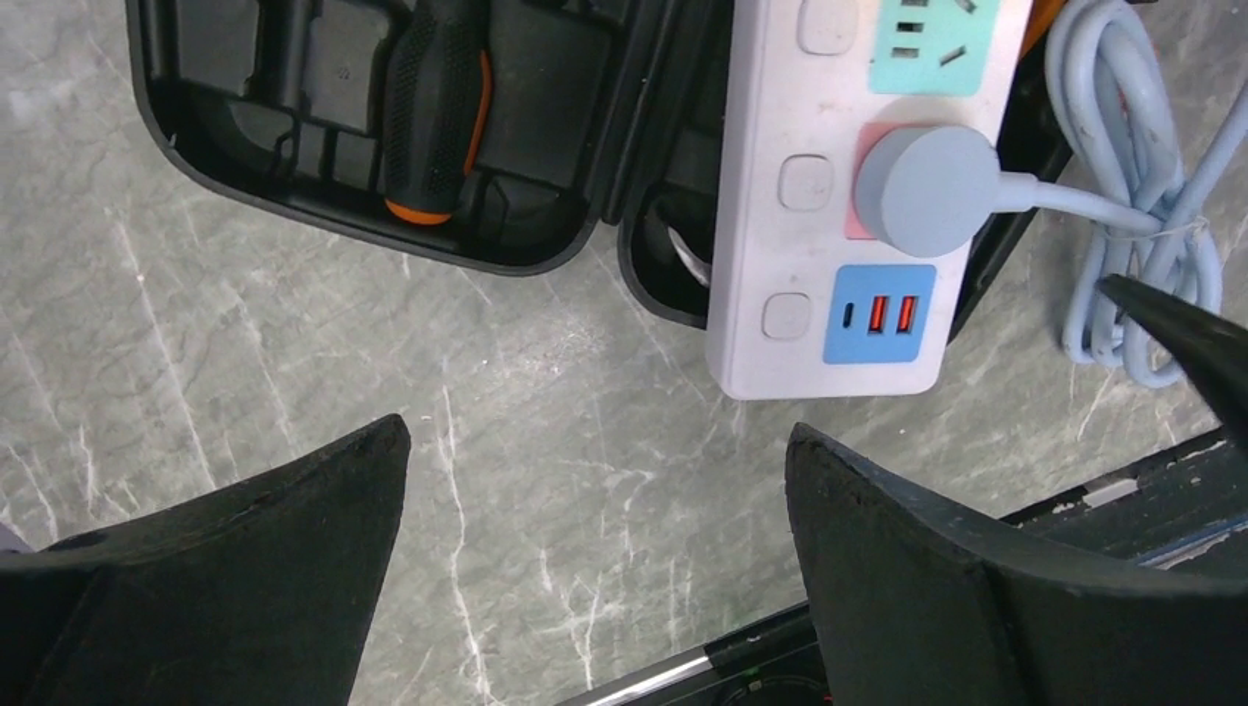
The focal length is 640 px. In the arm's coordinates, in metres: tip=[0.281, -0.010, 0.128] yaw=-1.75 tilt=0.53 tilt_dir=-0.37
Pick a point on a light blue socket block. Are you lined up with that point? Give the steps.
Light blue socket block: pixel (955, 30)
Spot straight below the gripper: (577, 293)
Offset right in the image ≈ 0.102 m
Offset up in the image ≈ 0.093 m
Image right, in the arm's axes = (cos(yaw), sin(yaw)) = (cos(-1.75), sin(-1.75)) = (-0.178, -0.984)
Image up, in the arm's axes = (-sin(yaw), cos(yaw)) = (0.984, -0.178)
Move = offset right × image right + offset up × image up = 0.102 × (-0.178, -0.984) + 0.093 × (0.984, -0.178) = (0.073, -0.117) m
Goal = tip + move = (0.281, -0.010) + (0.073, -0.117) = (0.354, -0.127) m
Length of the move = √(0.073² + (-0.117)²) = 0.138 m
Lined up (within 0.02 m)? 0.138 ≥ 0.02, so no
